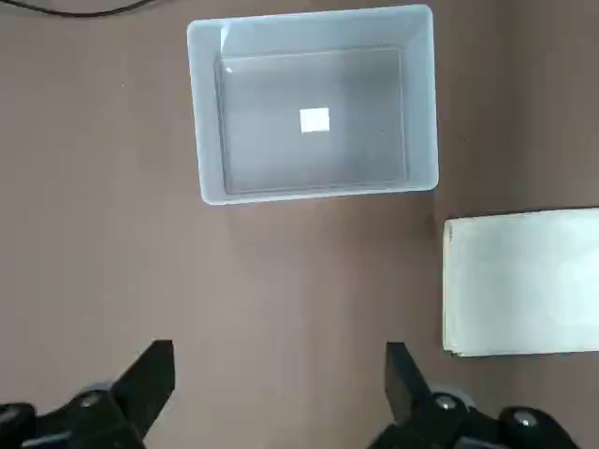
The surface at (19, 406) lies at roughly 96 mm from the camera.
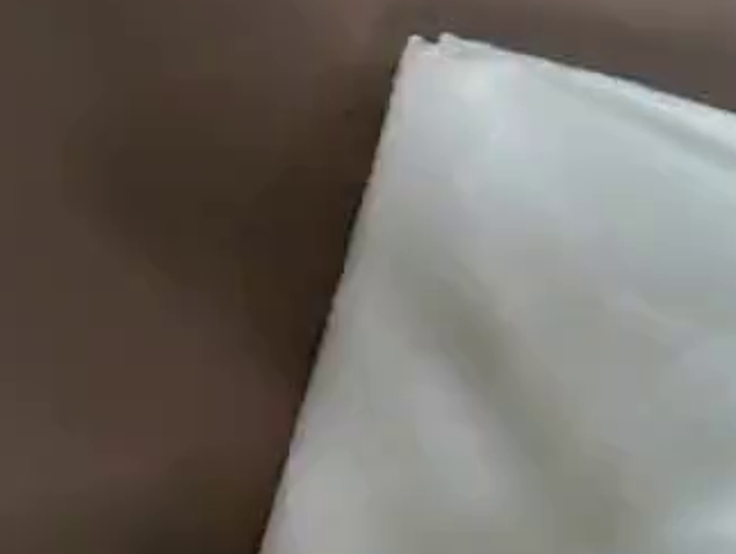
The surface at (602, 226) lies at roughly 208 mm from the camera.
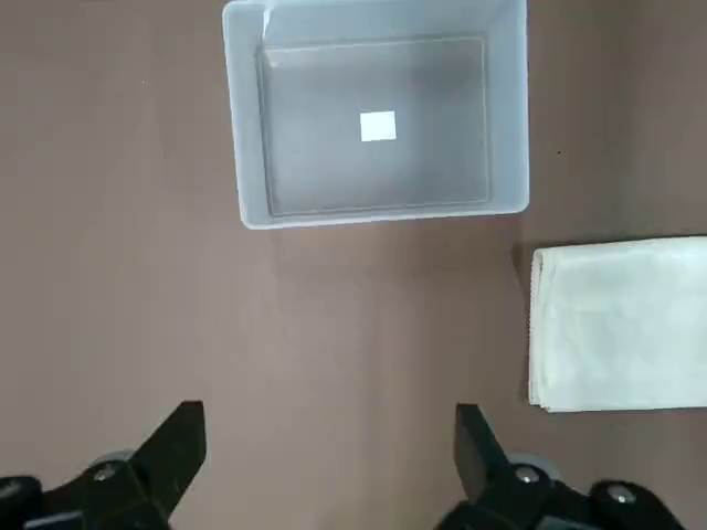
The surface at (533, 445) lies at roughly 616 mm from the camera.
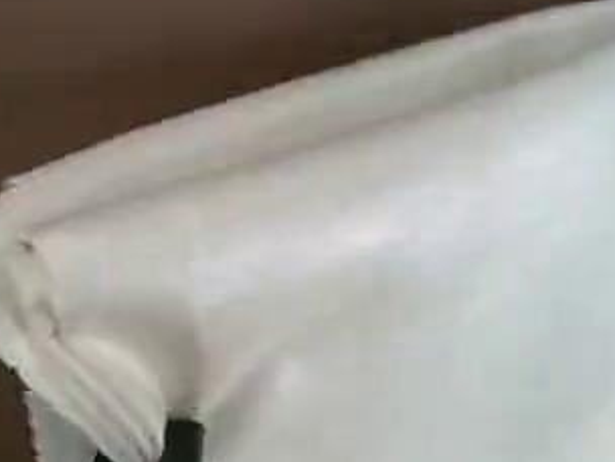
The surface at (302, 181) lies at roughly 169 mm from the camera.
